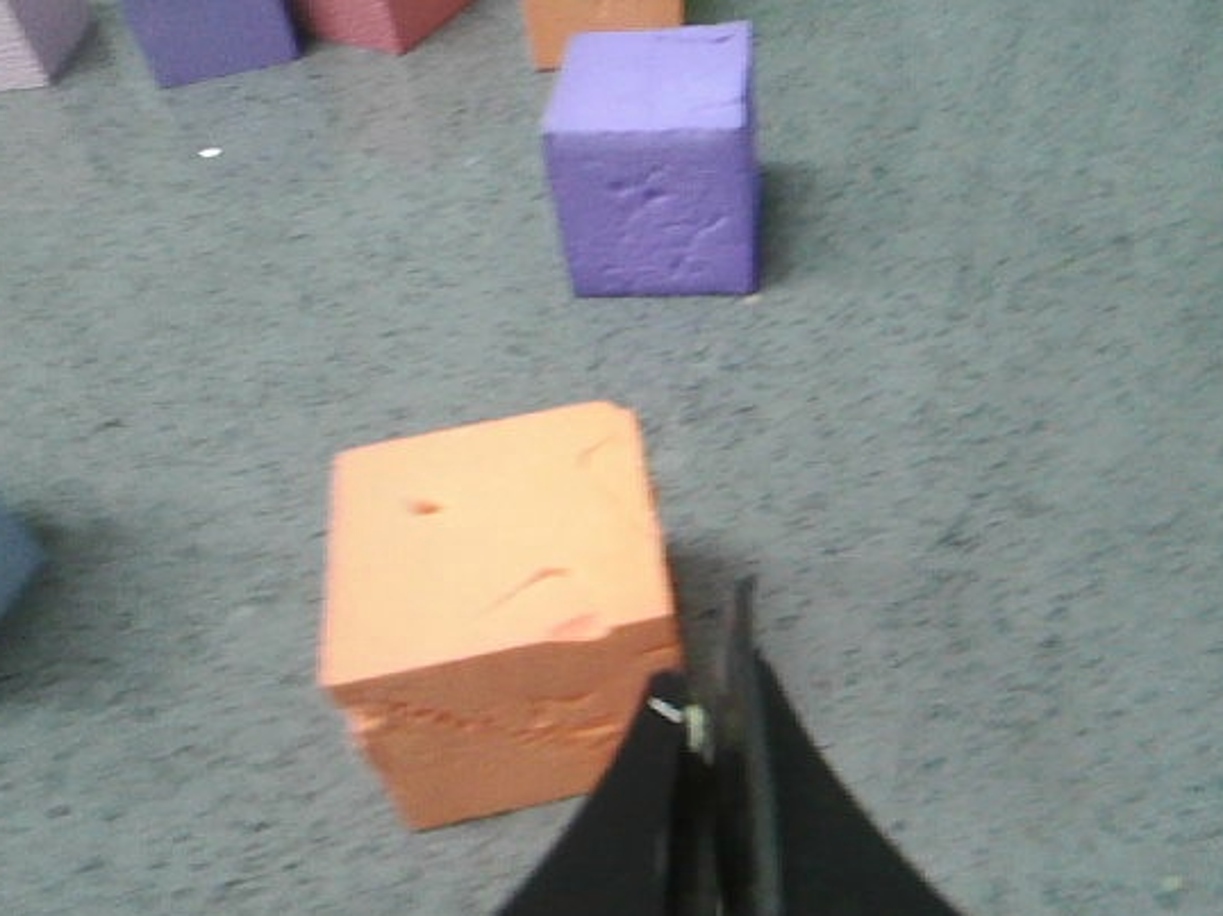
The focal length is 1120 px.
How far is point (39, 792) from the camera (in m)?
0.257
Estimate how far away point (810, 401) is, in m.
0.321
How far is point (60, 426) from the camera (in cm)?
34.2
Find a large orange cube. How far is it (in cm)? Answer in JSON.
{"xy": [498, 592], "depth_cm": 21.0}
